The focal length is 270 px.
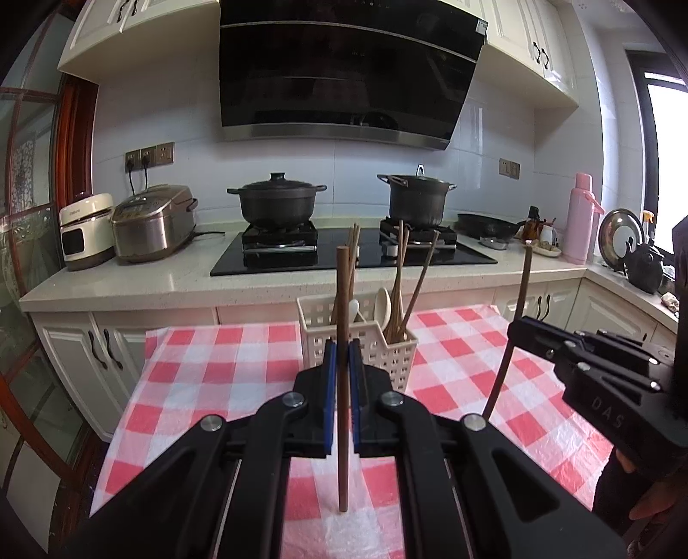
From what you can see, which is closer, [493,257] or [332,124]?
[493,257]

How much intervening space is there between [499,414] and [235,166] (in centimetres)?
112.3

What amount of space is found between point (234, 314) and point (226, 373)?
16.6cm

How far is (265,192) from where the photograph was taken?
0.655 metres

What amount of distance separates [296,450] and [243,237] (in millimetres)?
698

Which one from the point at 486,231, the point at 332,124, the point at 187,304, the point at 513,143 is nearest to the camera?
the point at 187,304

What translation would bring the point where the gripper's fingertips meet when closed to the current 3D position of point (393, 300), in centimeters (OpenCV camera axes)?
(7.2, -0.9, 24.7)

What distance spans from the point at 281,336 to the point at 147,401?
296 mm

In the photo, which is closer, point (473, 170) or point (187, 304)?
point (187, 304)

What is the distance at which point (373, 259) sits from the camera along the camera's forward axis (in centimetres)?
67.1

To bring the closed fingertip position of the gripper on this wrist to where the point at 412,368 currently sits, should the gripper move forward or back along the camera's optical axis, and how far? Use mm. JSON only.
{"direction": "forward", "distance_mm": 310}

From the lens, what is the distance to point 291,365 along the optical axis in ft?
1.443

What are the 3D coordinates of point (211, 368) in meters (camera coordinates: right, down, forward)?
(-0.234, 0.151, 0.414)

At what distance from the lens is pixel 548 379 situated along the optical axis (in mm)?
373

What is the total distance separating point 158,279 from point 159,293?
0.290 ft

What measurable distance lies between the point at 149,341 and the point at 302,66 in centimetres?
90.5

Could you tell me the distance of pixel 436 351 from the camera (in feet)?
1.585

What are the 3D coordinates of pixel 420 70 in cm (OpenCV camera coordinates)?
(27.3, -75.4, 68.8)

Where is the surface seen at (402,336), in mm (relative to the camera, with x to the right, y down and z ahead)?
(83, 75, 361)

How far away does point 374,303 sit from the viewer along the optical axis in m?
0.387

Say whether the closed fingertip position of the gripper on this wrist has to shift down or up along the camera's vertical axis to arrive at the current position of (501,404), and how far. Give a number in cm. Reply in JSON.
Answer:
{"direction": "down", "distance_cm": 16.0}

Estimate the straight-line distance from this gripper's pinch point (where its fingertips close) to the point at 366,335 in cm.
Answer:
17.8

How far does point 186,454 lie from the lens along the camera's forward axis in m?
0.049

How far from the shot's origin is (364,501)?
217 millimetres

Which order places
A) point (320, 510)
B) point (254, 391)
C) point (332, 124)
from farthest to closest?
1. point (332, 124)
2. point (254, 391)
3. point (320, 510)

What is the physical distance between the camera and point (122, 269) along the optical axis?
59.6cm

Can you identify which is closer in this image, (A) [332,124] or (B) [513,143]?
(A) [332,124]
